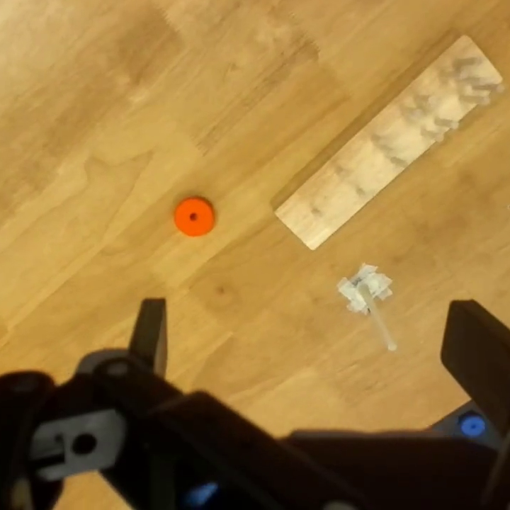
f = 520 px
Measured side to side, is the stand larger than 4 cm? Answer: yep
